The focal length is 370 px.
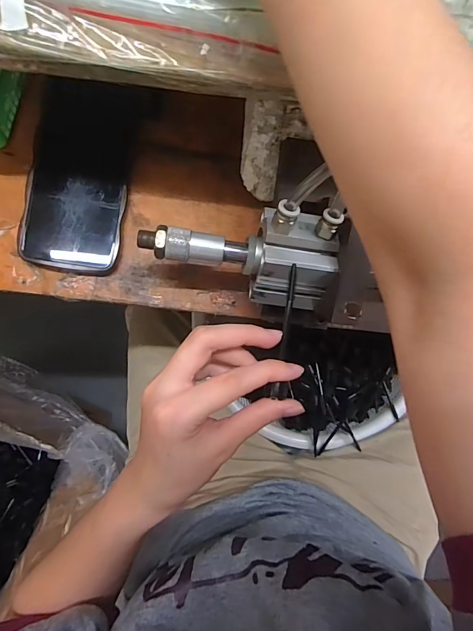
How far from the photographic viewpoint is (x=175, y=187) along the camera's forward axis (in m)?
0.339

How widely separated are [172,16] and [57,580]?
1.248 feet

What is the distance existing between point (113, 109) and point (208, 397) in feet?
0.873

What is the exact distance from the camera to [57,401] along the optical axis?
72.6 cm

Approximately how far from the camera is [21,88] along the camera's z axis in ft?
1.035

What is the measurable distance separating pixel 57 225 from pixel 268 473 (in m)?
0.366

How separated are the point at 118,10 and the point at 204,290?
0.653 feet

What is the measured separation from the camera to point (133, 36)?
0.662ft

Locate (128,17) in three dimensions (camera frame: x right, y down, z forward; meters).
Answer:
(-0.057, -0.157, 0.197)

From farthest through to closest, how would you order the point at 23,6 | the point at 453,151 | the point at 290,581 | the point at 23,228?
the point at 23,228
the point at 290,581
the point at 23,6
the point at 453,151

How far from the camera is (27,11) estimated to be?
19.3 centimetres

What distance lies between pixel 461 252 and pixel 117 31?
0.671 ft

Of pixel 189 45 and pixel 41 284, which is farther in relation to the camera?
pixel 41 284

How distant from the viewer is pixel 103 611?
10.91 inches

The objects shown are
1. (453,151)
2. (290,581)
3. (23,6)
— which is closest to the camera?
(453,151)

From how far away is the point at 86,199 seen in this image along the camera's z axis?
0.315m

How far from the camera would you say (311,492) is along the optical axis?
42.4 cm

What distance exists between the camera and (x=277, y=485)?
0.418 meters

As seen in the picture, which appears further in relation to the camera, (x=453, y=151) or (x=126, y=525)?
(x=126, y=525)

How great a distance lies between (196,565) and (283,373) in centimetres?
15.5

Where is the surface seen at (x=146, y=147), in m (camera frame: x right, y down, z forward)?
(-0.081, -0.151, 0.336)

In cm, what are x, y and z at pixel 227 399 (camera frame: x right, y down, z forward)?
(-0.5, 4.8, 21.6)

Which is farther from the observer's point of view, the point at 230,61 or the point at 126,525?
the point at 126,525
